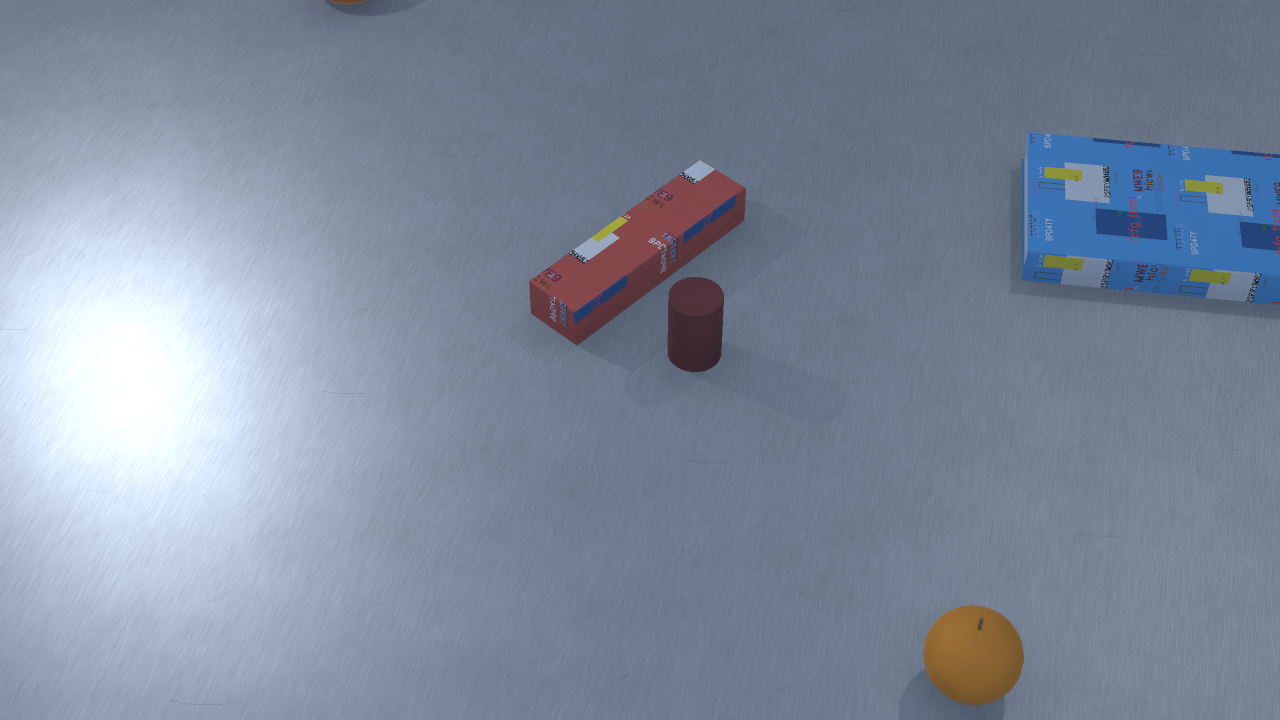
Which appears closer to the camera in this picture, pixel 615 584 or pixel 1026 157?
pixel 615 584

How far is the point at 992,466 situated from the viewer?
1282 millimetres

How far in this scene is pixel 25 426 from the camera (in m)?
1.307

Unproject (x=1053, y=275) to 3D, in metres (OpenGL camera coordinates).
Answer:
(0.309, 0.063, -1.398)

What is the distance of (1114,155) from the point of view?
146.0 cm

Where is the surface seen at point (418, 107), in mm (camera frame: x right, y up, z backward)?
(-183, 209, -1545)

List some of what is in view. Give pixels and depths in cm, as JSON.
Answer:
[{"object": "box", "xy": [637, 252], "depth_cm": 137.6}]

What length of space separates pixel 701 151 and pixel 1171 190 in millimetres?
367

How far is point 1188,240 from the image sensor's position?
4.573 feet

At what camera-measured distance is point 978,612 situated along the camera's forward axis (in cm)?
113.4

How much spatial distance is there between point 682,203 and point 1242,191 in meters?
0.430

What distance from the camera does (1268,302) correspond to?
4.554ft

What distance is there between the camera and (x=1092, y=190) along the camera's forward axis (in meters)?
1.432

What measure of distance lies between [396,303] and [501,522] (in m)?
0.224

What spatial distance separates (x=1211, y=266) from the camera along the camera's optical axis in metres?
1.375

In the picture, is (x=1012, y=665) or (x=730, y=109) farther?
(x=730, y=109)

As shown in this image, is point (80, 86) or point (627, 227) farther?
point (80, 86)

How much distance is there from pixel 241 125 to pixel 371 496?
41.5 cm
